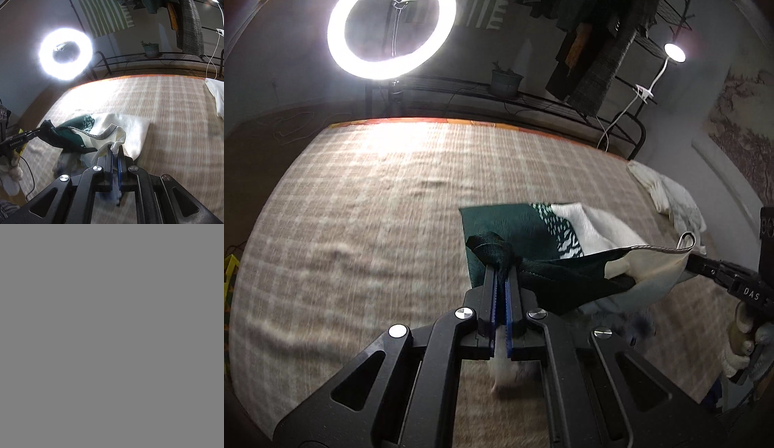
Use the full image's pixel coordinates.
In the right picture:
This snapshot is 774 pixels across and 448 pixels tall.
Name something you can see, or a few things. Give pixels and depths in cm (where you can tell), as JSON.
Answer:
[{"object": "small garment", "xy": [571, 272]}, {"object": "lit ring light", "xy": [387, 38]}, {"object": "checked bed cover", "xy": [379, 207], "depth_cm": 23.3}]

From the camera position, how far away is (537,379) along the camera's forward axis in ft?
0.48

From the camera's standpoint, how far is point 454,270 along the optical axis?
0.21m

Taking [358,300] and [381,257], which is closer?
[358,300]

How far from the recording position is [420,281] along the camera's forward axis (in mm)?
189

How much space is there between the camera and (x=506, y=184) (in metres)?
0.31

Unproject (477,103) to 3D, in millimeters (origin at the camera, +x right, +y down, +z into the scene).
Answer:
(-142, -713, 1177)

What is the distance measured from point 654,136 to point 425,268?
173.9 cm

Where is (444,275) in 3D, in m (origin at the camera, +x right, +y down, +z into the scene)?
(-0.055, 0.057, 0.200)

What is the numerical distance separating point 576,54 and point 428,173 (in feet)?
2.85

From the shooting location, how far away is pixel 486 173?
315mm

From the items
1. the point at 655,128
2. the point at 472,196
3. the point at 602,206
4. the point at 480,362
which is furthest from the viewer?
the point at 655,128

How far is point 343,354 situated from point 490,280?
0.17m

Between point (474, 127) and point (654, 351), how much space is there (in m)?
0.49

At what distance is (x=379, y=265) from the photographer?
7.38 inches

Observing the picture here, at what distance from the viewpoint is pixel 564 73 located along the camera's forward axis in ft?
2.68

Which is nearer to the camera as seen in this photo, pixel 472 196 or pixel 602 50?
pixel 472 196

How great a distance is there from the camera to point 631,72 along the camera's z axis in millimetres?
1043
